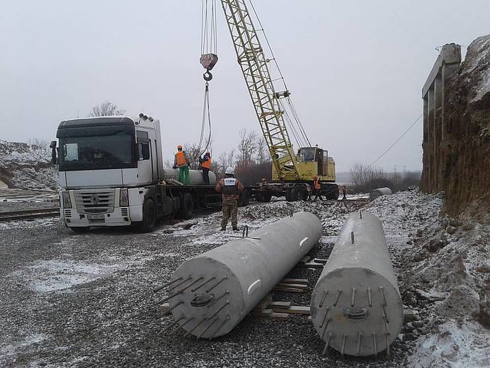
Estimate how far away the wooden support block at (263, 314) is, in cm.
484.0
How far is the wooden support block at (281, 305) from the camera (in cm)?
506.6
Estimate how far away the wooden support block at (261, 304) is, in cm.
499.2
